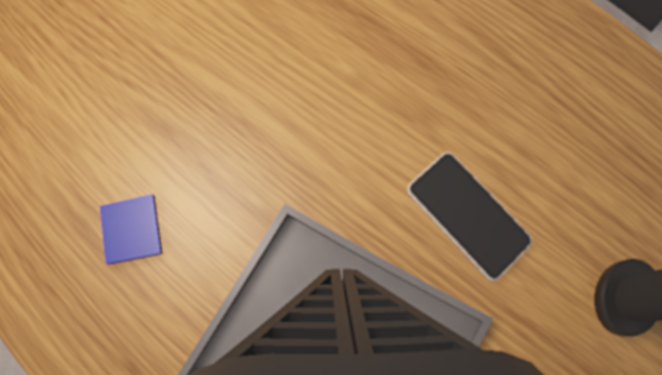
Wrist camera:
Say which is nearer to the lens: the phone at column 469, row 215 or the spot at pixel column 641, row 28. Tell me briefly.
Closer: the phone at column 469, row 215
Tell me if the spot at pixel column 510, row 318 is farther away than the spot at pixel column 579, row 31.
no
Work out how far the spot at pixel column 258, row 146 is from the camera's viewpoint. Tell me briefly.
I'd estimate 0.554 m.
